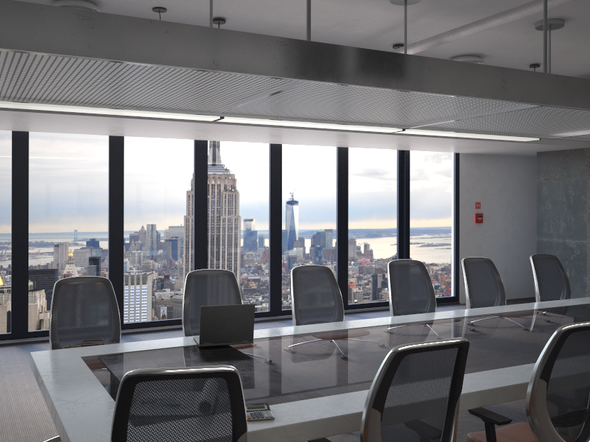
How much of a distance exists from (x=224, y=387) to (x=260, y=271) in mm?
6868

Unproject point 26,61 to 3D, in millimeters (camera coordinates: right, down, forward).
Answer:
(-1155, -687, 2666)

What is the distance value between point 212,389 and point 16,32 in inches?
61.0

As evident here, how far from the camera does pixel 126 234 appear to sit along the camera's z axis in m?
8.16

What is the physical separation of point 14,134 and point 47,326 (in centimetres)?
238

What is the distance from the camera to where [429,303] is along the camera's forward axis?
19.6 ft

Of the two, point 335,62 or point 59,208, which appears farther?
point 59,208

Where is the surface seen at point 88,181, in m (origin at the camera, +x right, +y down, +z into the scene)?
(-2.62, -0.50, 7.92)

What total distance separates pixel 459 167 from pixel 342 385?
26.2ft

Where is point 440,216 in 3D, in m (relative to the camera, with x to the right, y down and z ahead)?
(2.43, -0.07, 10.55)

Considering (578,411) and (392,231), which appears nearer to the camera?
(578,411)

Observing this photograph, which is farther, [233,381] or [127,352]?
[127,352]

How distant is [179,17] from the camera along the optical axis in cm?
551

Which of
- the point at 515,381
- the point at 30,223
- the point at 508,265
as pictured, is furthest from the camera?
the point at 508,265

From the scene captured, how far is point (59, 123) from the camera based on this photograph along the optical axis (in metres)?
6.61

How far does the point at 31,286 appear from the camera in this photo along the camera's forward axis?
7635mm

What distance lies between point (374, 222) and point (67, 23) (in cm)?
787

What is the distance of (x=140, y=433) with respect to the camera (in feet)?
7.32

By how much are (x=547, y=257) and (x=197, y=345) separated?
4210 millimetres

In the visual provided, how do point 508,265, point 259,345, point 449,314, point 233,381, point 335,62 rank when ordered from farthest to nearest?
1. point 508,265
2. point 449,314
3. point 259,345
4. point 335,62
5. point 233,381

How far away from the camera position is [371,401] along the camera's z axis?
255 cm

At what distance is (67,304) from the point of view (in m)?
4.41

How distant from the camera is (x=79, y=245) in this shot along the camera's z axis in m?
7.89
